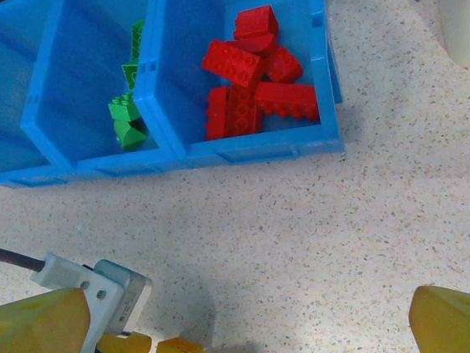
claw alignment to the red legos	right by 0.9 centimetres, up by 2.1 centimetres
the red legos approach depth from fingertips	26.6 centimetres
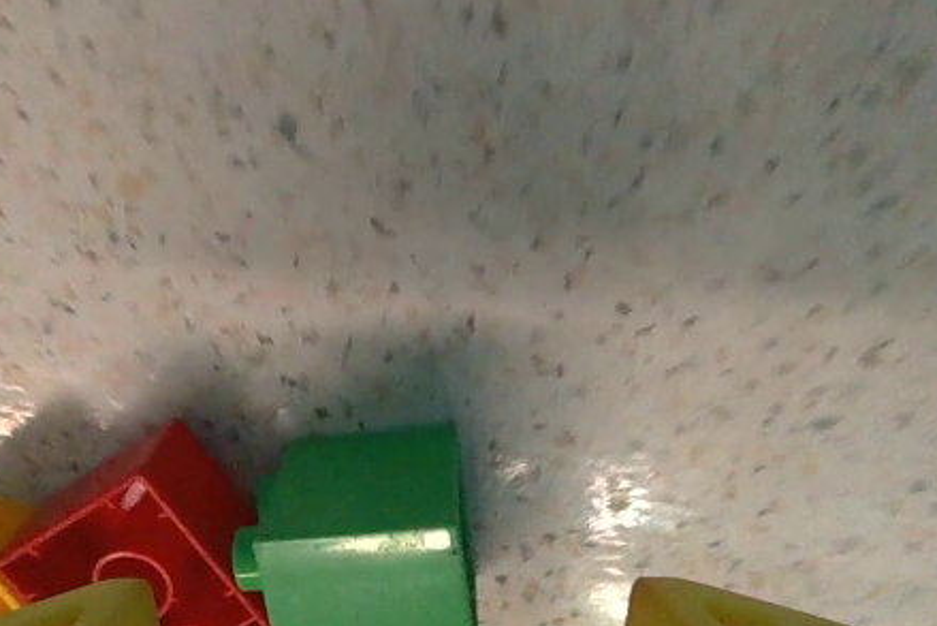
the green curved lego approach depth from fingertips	2.0 centimetres
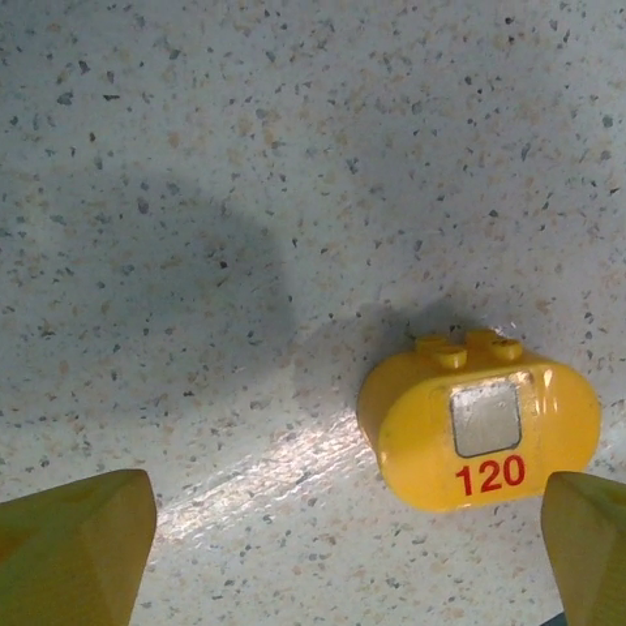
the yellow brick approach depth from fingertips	3.8 centimetres
